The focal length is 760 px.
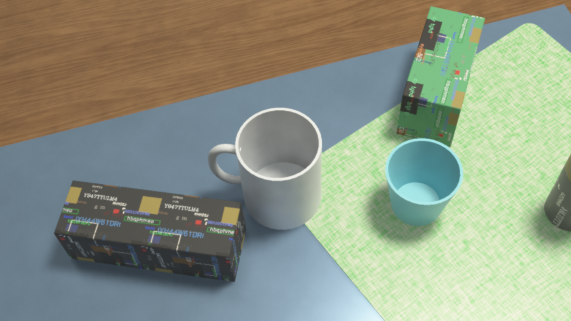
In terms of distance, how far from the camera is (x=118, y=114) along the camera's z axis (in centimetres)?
175.3

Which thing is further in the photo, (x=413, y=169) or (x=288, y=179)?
(x=413, y=169)

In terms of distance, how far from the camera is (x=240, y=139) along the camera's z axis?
0.822 meters

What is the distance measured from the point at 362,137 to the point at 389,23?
98.5 cm

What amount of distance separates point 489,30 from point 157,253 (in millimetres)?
537

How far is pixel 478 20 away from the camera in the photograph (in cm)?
92.9

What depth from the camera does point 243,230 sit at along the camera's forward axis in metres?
0.864

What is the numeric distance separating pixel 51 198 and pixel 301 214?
0.303 meters

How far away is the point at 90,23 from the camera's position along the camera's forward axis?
190.1 cm

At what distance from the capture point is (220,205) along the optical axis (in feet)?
2.714

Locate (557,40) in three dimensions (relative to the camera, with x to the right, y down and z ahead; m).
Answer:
(0.361, -0.159, 1.014)

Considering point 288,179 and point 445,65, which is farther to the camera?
point 445,65

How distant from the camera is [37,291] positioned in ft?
2.806

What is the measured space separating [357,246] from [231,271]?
148 mm

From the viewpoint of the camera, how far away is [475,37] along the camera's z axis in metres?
0.915

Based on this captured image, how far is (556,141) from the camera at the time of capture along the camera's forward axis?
930mm

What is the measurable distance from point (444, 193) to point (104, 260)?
393 millimetres

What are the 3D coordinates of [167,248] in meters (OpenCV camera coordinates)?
(-0.124, 0.093, 0.803)

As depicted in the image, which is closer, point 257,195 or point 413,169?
point 257,195

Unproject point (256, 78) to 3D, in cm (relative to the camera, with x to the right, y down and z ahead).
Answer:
(-6.8, -19.4, 179.3)

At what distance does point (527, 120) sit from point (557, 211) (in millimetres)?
148
